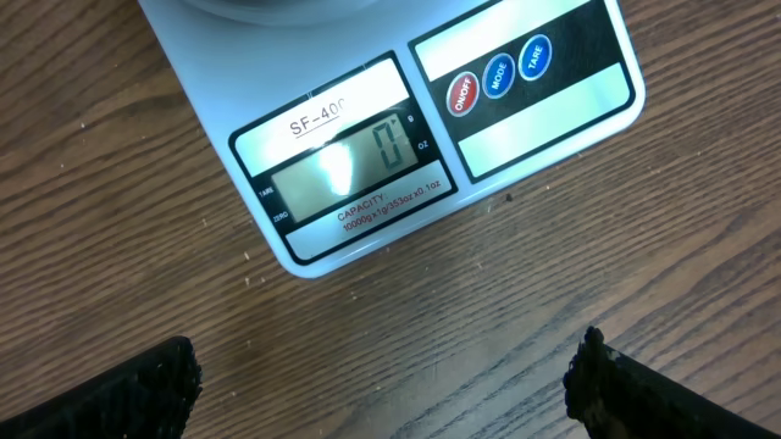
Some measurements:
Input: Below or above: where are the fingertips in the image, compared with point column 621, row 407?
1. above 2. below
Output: 1
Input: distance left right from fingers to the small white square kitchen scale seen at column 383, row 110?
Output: Left 0.002 m.
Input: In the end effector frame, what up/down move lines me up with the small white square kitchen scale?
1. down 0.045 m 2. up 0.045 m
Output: 2
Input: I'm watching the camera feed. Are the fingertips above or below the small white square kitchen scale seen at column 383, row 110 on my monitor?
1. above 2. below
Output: 2
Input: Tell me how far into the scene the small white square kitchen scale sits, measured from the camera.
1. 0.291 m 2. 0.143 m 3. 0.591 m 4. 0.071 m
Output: 2
